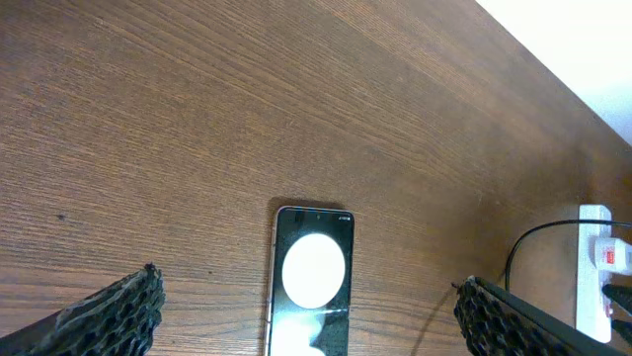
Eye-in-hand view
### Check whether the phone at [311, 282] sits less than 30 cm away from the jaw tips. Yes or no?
yes

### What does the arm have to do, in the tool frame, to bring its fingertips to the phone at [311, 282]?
left 0.4 cm; down 10.8 cm; forward 11.6 cm

